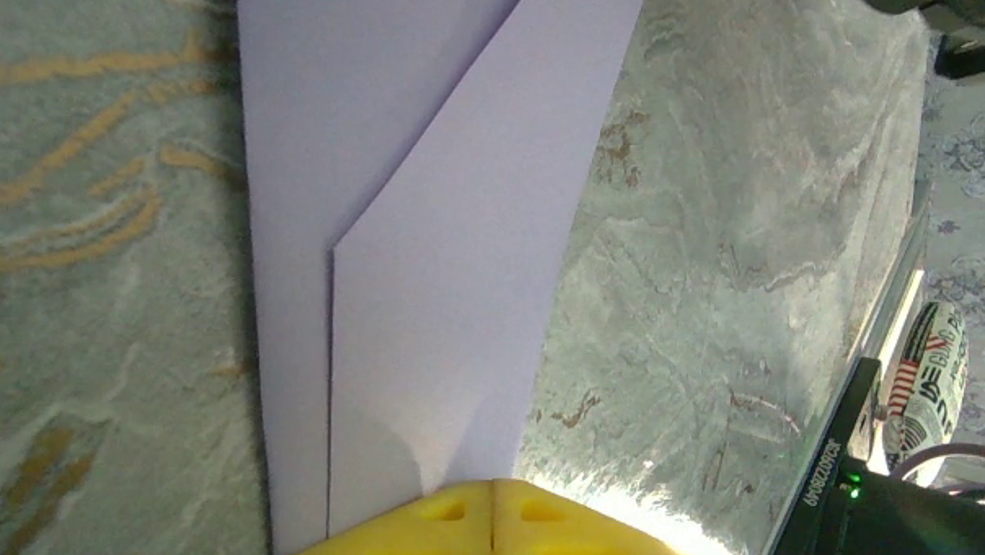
the sheet at (437, 213) distance to camera (centimeters): 8
the sheet at (437, 213) offset above or below gripper aim (wrist camera) (centimeters): 4 up
